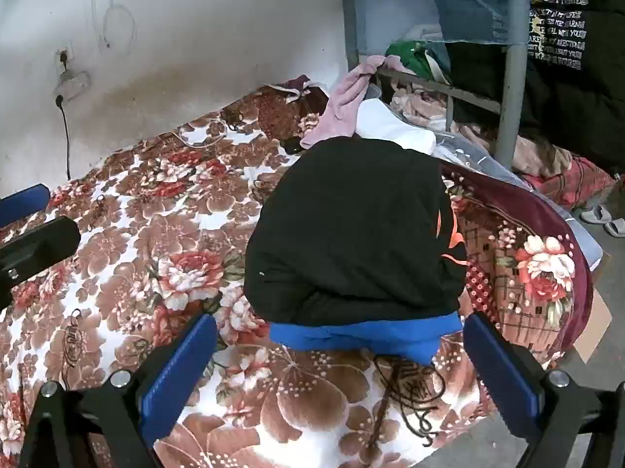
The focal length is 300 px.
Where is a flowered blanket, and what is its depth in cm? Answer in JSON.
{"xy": [275, 424], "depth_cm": 32.9}
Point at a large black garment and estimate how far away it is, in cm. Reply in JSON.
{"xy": [349, 242], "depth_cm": 31.5}
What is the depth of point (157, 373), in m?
0.070
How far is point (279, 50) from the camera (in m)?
1.065
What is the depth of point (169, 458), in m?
0.279
